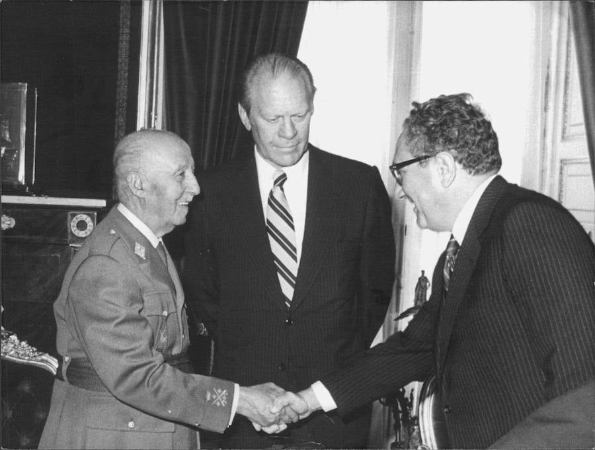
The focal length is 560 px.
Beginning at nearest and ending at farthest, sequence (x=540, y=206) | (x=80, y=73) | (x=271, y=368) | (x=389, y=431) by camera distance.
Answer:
(x=540, y=206) → (x=271, y=368) → (x=80, y=73) → (x=389, y=431)

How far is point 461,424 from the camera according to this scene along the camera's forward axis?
5.92ft

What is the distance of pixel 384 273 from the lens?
2.72m

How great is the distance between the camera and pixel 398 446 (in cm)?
339

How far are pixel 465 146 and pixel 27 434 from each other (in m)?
2.82

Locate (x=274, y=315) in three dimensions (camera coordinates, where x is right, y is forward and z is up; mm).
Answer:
(-102, 2441, -395)

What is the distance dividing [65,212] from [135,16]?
1384 mm

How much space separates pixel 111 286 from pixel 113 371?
0.26 metres

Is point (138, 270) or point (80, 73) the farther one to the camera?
point (80, 73)

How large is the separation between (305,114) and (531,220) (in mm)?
1241

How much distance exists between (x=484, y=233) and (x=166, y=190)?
3.45ft

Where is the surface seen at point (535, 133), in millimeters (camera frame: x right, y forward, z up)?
(1660, 3916, 638)

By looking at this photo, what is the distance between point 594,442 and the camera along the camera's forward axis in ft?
4.52

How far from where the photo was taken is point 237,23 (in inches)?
137

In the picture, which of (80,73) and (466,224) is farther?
(80,73)

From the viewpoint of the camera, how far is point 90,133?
11.4ft

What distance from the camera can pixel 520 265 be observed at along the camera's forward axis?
1.51 m

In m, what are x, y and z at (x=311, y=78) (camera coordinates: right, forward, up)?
(0.06, 2.54, 0.66)

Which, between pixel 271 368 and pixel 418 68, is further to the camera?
pixel 418 68

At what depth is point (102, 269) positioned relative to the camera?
1.69 m

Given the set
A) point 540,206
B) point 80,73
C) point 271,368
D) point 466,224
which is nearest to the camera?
point 540,206

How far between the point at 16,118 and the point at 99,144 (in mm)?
477

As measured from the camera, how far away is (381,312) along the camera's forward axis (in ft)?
9.05
